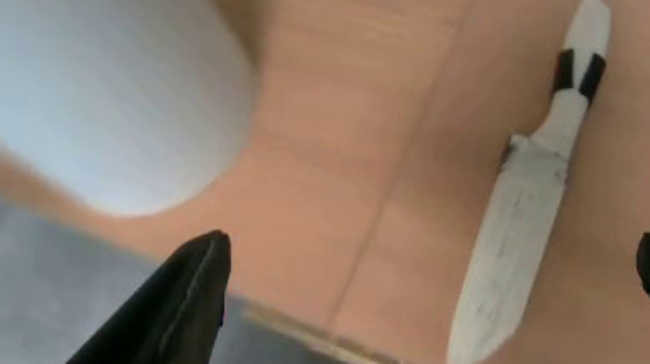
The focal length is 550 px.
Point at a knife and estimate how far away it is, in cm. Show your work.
Pixel: (531, 180)
Edge pixels: (499, 177), (560, 197)
Size in the image = √((560 − 499)² + (197 − 177)²) = 64 px
Real size ≈ 4.4 cm
Distance = focal length × real size ÷ size in the image = 550 × 4.4 ÷ 64 = 37.8 cm
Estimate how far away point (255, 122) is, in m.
0.420
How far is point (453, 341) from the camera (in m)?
0.362
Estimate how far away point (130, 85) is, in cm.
29.2
